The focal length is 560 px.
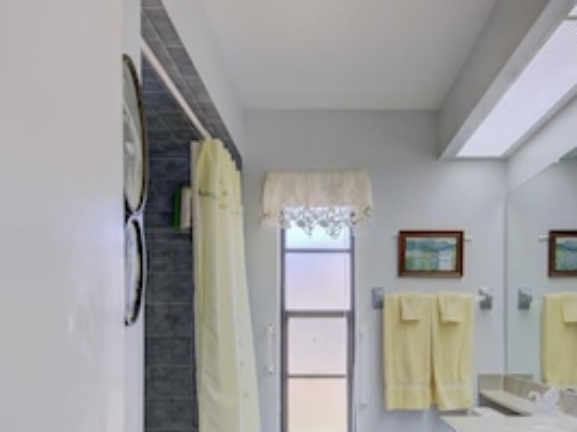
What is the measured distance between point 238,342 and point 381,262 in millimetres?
1031

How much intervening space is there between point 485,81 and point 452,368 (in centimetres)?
154

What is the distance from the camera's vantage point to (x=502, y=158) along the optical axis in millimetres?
3242

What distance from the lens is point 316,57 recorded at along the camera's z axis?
2.72 metres

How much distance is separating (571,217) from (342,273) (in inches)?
50.7

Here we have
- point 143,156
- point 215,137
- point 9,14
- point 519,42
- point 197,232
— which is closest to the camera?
point 9,14

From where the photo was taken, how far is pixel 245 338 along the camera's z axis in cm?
273

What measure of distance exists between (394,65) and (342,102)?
1.66ft

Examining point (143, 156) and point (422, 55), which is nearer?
point (143, 156)

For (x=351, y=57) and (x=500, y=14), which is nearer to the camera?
(x=500, y=14)

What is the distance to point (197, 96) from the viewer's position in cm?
243

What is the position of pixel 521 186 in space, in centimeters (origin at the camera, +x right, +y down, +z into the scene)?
(126, -14, 297)

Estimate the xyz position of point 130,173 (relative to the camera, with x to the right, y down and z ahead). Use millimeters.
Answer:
(-408, -96, 1549)

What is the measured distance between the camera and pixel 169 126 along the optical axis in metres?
2.81

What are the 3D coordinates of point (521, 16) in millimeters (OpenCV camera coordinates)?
(782, -641, 1916)

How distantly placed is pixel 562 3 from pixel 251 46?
1359 mm

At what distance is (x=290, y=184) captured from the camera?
3220 mm

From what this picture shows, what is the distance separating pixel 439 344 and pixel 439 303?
23 centimetres

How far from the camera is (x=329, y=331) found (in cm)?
323

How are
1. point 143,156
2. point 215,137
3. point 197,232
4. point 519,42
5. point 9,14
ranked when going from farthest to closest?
point 215,137 → point 197,232 → point 519,42 → point 143,156 → point 9,14

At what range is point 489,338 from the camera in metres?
3.05

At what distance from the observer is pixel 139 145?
5.25 ft

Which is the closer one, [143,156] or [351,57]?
[143,156]
